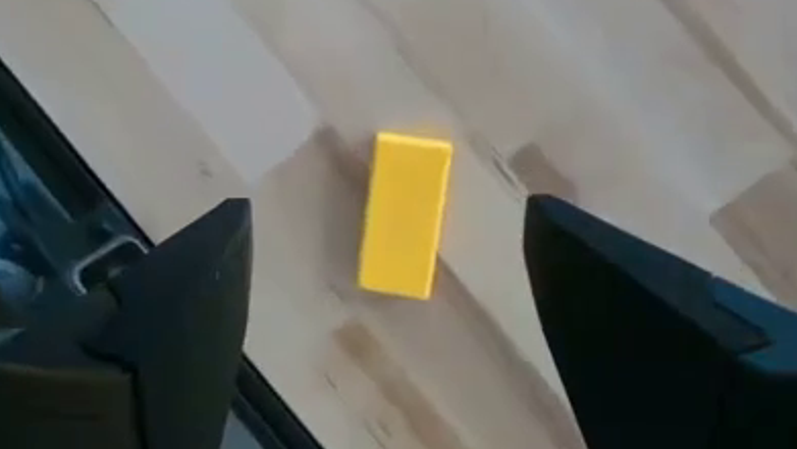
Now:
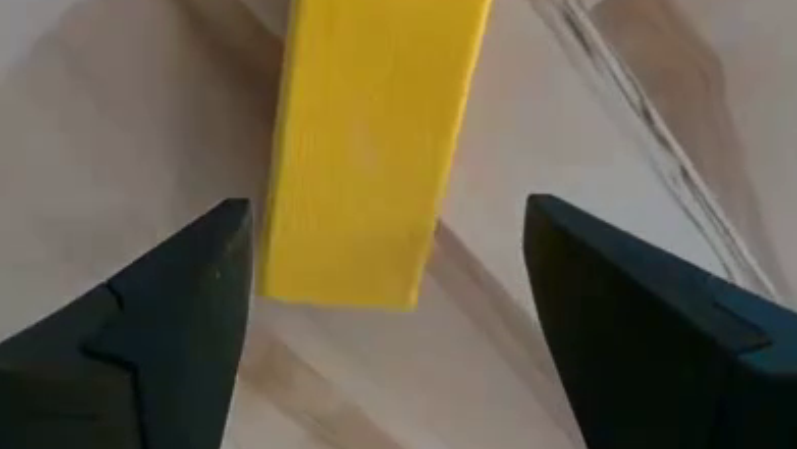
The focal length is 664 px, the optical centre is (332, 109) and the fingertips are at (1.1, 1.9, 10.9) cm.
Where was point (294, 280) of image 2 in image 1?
[371, 275]
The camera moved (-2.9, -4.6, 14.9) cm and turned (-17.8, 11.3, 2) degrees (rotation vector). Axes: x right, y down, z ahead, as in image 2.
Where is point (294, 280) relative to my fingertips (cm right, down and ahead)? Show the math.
Match in image 1: (371, 275)
Lens distortion: small
With the camera's turn undone = (371, 275) rotated by (17.8, -11.3, -2) degrees = (241, 66)
Disparity in y = 66 - 280 = -214 px
Pixels from centre = 66 - 109 = -43 px
Depth = (focal length × move down - pixels from centre × move ahead) / disparity = (664 × (-4.6) - (-43) × 14.9) / (-214) = (-3054.4 - (-640.7)) / (-214) = -2413.7 / (-214) = 11.3 cm
Right of the camera = (x - centre x) × depth / focal length = (294 - 332) × 11.3 / 664 = -0.6 cm
Down from the camera = (y - centre y) × depth / focal length = (280 - 109) × 11.3 / 664 = 2.9 cm
Offset = (right, down, depth) - fingertips = (-0.6, 2.9, 11.3) - (1.1, 1.9, 10.9) = (-1.7, 1.0, 0.4) cm
Would closing now pinch that exact spot? maybe
